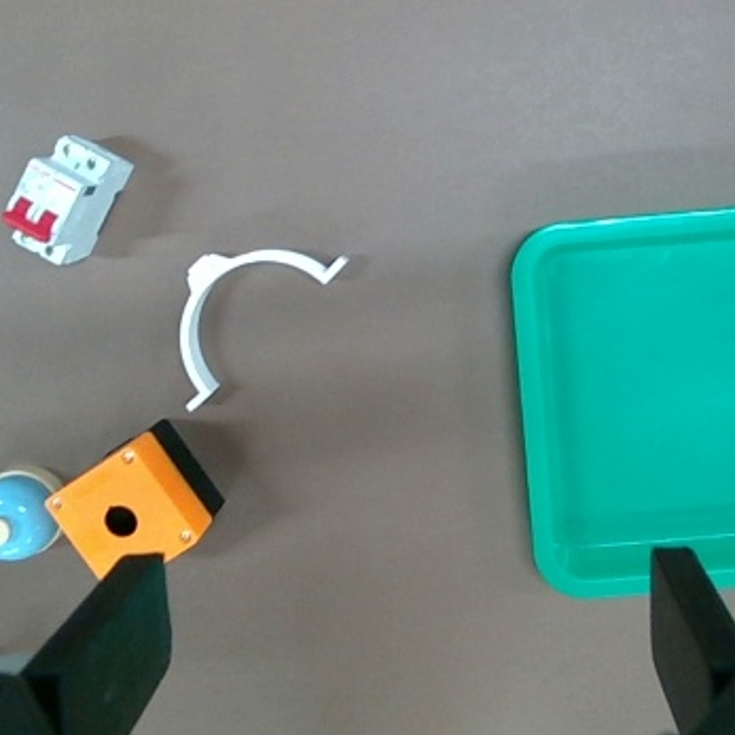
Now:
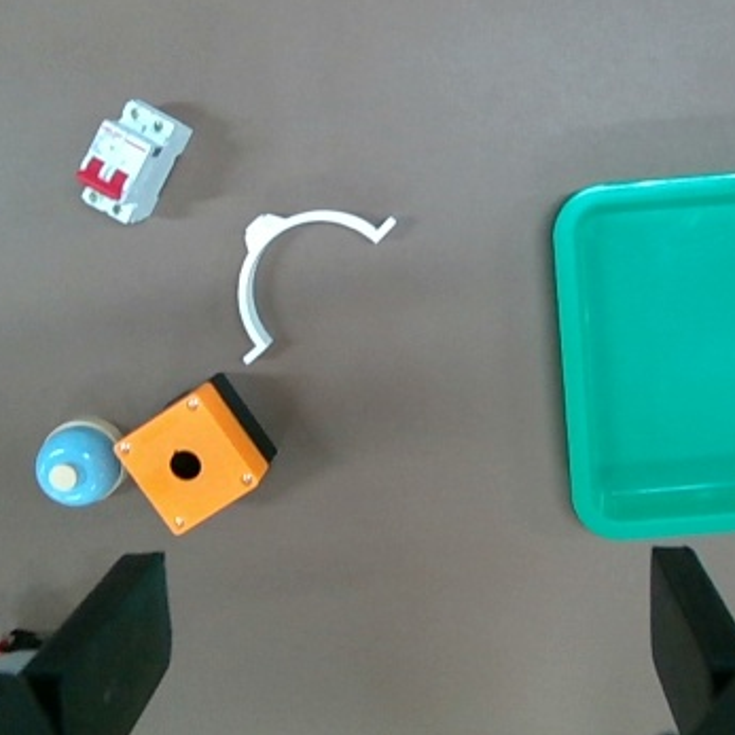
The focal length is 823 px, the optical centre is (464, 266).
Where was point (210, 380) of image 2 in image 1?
[151, 428]
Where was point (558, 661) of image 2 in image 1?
[523, 725]
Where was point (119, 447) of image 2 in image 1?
[51, 502]
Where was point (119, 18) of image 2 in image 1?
[55, 47]
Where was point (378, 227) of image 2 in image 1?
[327, 267]
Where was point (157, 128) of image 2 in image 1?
[91, 165]
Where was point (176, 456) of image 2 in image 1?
[111, 511]
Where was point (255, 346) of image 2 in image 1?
[198, 393]
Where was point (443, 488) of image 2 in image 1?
[400, 541]
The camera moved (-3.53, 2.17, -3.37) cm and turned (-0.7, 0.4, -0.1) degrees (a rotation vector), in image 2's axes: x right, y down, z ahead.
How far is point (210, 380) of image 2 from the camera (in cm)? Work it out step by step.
Match in image 1: (151, 428)
Lens distortion: small
Without the rotation = (151, 428) rotated by (0.7, -0.4, 0.1) degrees = (145, 417)
Disparity in x = 145 − 210 = -65 px
Pixels from centre = 145 − 464 = -319 px
Depth = (focal length × move right − pixels from centre × move ahead) ÷ disparity = (823 × (-3.53) − (-319) × (-3.37)) ÷ (-65) = (-2905.19 − 1075.03) ÷ (-65) = -3980.22 ÷ (-65) = 61.2 cm
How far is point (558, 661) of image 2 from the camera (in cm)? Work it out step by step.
Match in image 1: (523, 725)
Lens distortion: small
Without the rotation = (523, 725) rotated by (0.7, -0.4, 0.1) degrees = (516, 712)
Disparity in y = 712 − 661 = 51 px
Pixels from centre = 712 − 266 = 446 px
Depth = (focal length × move down − pixels from centre × move ahead) ÷ disparity = (823 × 2.17 − 446 × (-3.37)) ÷ 51 = (1785.91 − (-1503.02)) ÷ 51 = 3288.93 ÷ 51 = 64.5 cm
